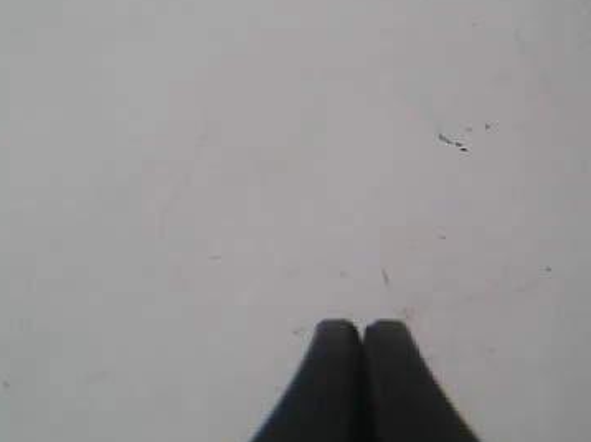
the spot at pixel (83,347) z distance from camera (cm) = 28.0
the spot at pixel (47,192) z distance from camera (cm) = 33.2
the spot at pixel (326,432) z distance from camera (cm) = 8.7
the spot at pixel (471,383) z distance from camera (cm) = 25.0
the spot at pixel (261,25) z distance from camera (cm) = 38.9
